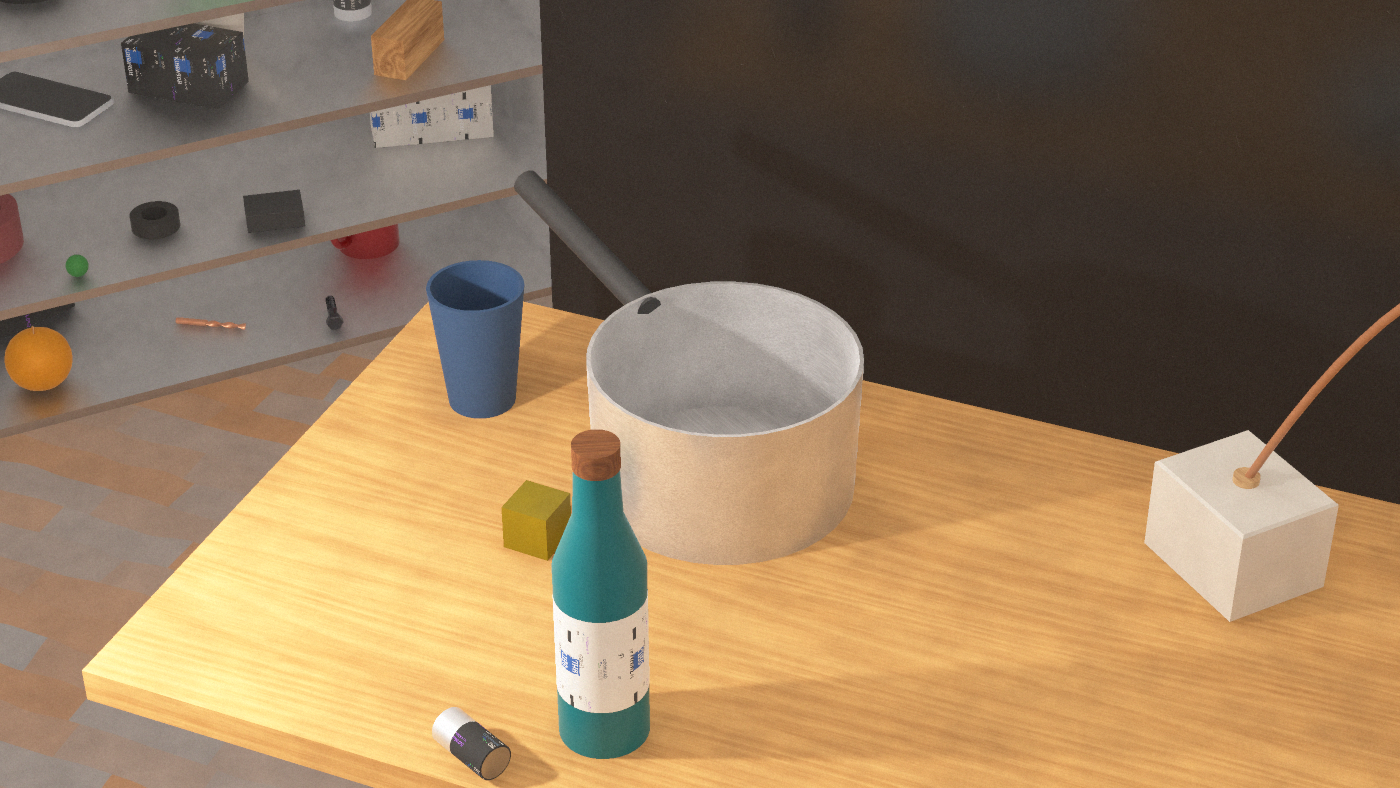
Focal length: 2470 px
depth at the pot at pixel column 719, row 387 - 1.91 metres.
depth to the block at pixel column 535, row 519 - 1.75 metres.
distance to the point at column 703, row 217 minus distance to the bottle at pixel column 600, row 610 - 0.68 metres.
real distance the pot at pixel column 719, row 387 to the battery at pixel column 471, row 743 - 0.43 metres.
